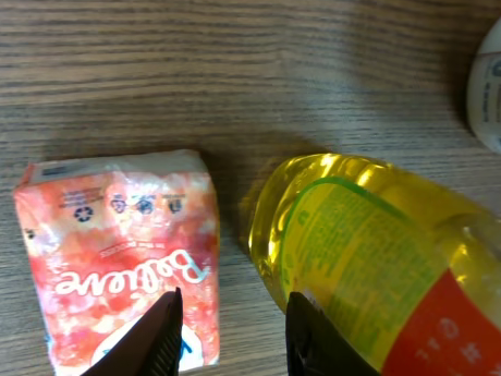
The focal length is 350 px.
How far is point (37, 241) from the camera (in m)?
0.09
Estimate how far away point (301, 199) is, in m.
0.11
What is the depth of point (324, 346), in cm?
6.4
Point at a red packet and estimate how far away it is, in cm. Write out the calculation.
Pixel: (118, 213)
Endpoints: (33, 273), (217, 257)
Span in the image = √((217 − 33)² + (273 − 257)²) = 185 px
Actual span ≈ 5.2 cm
Depth = focal length × actual span / span in the image = 350 × 5.2 / 185 = 9.8 cm
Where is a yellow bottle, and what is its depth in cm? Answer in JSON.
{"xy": [362, 234], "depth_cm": 8.5}
